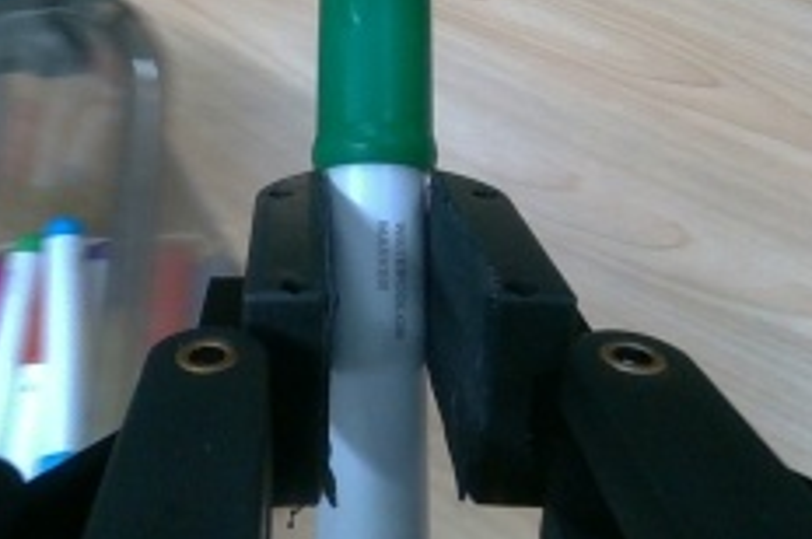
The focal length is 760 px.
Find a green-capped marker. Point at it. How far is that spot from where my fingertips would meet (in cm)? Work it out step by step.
Where the fingertips would meet: pixel (360, 250), depth ~ 11.2 cm
Green-capped marker: pixel (376, 50), depth ~ 10.5 cm
Ahead = object depth - fingertip depth = 10.5 - 11.2 = -0.7 cm
Right of the fingertips ~ 0.2 cm
Down from the fingertips ~ -2.8 cm
Total distance = sqrt(ahead**2 + right**2 + down**2) = sqrt((-0.7)**2 + 0.2**2 + (-2.8)**2) = 2.9 cm
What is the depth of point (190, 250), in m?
0.309
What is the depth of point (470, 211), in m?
0.091
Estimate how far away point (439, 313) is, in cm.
9.4
